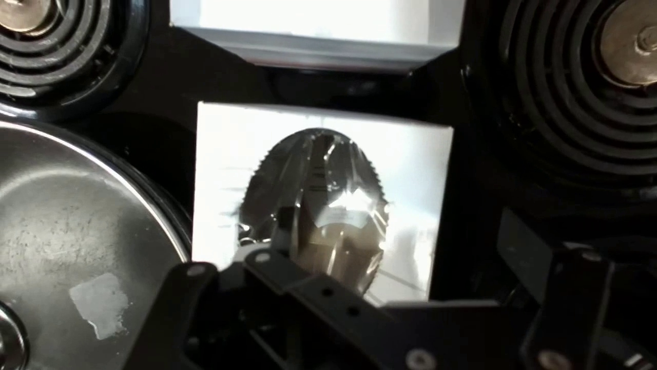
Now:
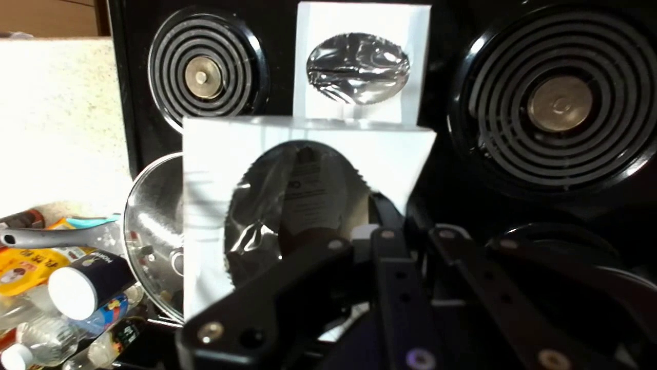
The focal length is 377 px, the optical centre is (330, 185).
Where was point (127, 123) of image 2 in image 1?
out of view
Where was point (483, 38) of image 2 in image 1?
out of view
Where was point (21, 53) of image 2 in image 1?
out of view
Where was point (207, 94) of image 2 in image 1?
[25, 25]
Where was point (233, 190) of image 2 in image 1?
moved
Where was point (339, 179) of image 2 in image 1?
moved
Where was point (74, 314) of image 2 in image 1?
out of view
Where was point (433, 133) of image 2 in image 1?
moved
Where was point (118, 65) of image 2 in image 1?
out of view
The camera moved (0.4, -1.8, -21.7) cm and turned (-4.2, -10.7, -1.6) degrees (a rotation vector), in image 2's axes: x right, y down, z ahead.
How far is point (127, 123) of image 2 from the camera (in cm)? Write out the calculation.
Same point in image 1: out of view, so can't triangulate
Estimated depth ~ 56.9 cm
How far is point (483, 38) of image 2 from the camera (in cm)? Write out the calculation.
Same point in image 1: out of view, so can't triangulate
Estimated depth ~ 42.9 cm
